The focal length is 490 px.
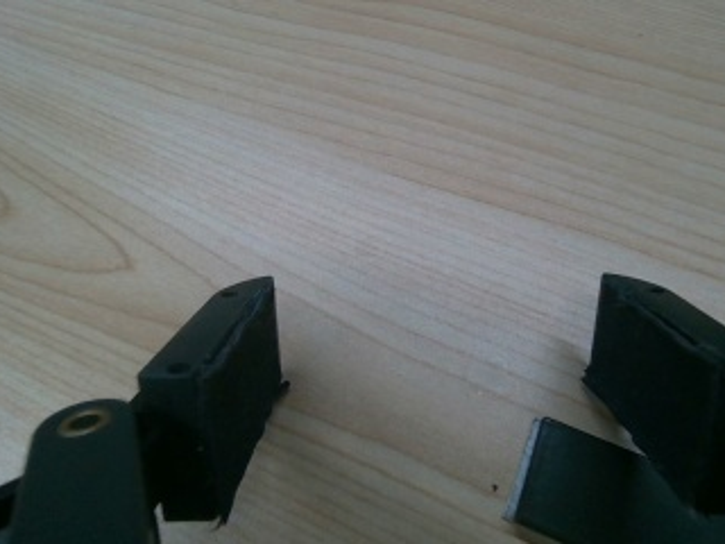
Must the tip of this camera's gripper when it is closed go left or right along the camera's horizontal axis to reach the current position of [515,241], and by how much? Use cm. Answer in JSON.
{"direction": "right", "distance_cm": 2.2}

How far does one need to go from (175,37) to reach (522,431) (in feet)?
0.53

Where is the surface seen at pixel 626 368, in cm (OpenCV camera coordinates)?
(4.2, 1.5, 7.6)

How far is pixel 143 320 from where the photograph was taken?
115mm

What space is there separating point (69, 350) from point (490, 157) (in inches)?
4.49

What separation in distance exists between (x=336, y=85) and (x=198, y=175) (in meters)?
0.05

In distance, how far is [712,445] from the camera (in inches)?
2.36

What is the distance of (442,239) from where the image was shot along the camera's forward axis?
0.12 m

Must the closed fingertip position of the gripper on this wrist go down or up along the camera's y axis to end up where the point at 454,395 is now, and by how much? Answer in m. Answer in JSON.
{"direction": "down", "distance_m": 0.020}

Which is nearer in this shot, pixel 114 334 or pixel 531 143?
pixel 114 334

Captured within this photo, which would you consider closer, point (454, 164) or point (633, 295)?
point (633, 295)

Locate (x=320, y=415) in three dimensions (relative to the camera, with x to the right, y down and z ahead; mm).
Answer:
(-8, 30, 103)

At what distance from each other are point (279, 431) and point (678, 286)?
0.10m

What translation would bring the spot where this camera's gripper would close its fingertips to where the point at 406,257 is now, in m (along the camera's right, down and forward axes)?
(-0.005, -0.010, 0.009)

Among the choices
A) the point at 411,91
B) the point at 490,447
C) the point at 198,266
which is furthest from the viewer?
the point at 411,91

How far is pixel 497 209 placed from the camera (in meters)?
0.13

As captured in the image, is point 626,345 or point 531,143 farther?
point 531,143

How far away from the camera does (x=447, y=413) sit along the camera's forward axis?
101mm

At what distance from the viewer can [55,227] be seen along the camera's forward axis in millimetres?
130

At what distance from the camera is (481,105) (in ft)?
0.48

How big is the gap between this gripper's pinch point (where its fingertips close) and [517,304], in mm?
20

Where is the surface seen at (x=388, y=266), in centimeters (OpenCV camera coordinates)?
(0.7, -0.1, 12.0)

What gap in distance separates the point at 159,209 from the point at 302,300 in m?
0.05

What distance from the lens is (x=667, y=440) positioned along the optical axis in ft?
0.22

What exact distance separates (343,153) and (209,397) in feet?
0.30

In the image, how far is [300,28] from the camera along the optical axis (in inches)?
6.63

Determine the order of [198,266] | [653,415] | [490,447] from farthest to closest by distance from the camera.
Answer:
[198,266]
[490,447]
[653,415]
